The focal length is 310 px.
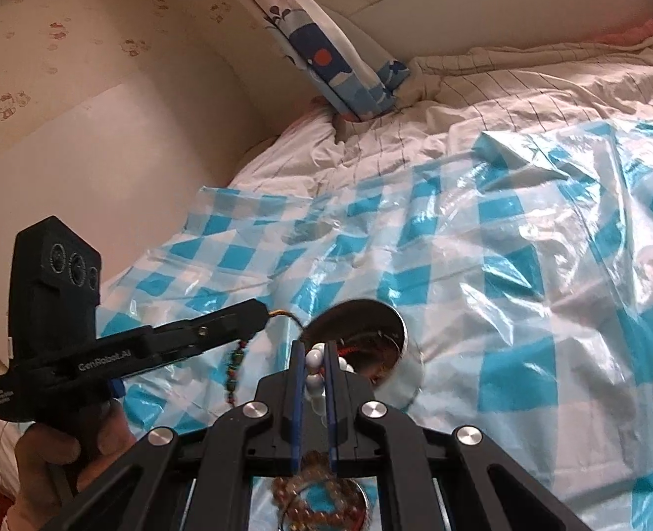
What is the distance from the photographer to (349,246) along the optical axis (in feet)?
1.431

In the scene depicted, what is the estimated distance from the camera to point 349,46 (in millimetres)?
757

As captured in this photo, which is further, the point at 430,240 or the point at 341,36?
the point at 341,36

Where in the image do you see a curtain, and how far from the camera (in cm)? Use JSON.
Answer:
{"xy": [338, 59], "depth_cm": 76.2}

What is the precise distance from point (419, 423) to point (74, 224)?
88.7 cm

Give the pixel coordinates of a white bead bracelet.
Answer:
[314, 366]

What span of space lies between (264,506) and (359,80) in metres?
0.958

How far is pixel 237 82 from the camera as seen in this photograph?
3.654 ft

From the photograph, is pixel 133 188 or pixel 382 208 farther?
pixel 133 188

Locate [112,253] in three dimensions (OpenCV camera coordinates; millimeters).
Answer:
(-590, -40, 692)

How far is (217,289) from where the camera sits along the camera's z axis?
1.599 ft

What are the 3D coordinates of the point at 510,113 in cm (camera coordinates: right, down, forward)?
(33.9, -28.1, 43.2)

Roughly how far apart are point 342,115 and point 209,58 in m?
0.704

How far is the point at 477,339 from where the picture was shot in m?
0.213

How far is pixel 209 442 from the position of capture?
0.062 m

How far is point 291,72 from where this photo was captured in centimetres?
102.7

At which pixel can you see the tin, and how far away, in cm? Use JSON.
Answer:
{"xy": [404, 336], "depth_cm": 20.1}

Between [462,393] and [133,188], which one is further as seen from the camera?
[133,188]

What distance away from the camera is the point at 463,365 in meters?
0.201

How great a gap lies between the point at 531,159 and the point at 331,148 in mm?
537
